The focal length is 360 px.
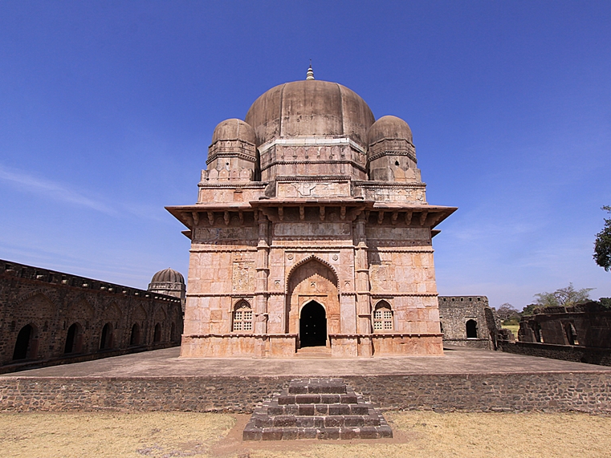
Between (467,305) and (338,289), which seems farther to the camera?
(467,305)

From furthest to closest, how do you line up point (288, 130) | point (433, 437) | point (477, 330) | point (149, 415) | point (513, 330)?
point (513, 330)
point (477, 330)
point (288, 130)
point (149, 415)
point (433, 437)

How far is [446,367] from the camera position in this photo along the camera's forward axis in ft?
37.2

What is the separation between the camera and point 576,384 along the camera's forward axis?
9937mm

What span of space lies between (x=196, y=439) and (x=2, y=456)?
139 inches

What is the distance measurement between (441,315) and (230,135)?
24.8 m

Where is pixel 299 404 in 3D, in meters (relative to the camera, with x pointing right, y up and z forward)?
(-0.15, -4.21, 8.74)

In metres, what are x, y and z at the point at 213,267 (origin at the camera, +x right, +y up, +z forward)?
(-3.98, -1.65, 15.81)

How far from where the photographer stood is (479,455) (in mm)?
6932

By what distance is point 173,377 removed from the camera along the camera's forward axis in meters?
10.1

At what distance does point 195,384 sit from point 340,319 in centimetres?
648

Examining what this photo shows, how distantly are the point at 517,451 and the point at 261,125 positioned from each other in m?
18.1

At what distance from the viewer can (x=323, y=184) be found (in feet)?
52.3

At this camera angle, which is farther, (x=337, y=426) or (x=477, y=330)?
(x=477, y=330)

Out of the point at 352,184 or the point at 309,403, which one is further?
the point at 352,184

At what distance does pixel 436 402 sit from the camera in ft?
32.3

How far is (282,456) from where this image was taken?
681cm

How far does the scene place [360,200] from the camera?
580 inches

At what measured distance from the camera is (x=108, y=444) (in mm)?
7609

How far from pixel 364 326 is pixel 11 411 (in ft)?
36.9

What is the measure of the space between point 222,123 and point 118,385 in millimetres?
13275

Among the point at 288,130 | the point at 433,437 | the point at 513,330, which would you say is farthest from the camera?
the point at 513,330

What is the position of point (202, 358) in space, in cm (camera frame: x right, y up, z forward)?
(-403, -510, 1440)
